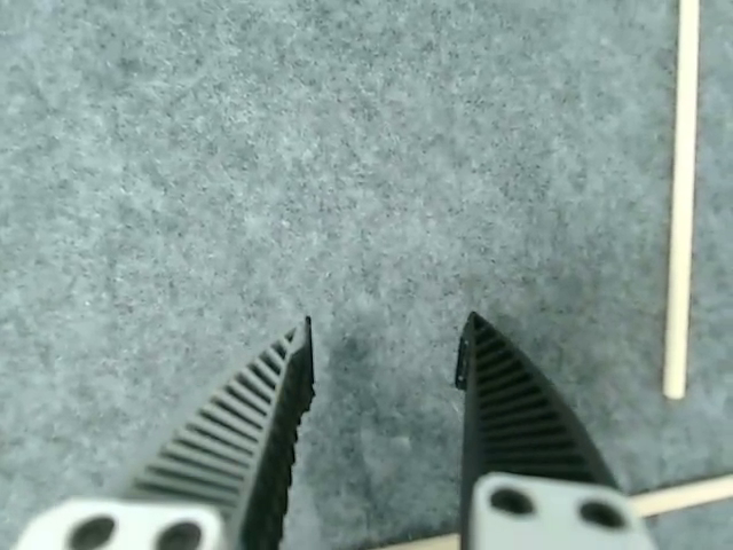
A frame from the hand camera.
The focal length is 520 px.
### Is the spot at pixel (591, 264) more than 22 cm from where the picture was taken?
no

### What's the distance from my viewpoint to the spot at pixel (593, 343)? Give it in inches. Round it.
6 in

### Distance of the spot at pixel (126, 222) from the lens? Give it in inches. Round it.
6 in

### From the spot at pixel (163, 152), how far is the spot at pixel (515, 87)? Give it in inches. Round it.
4 in

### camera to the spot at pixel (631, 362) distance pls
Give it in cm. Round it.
16 cm

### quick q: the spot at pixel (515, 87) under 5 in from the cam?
no

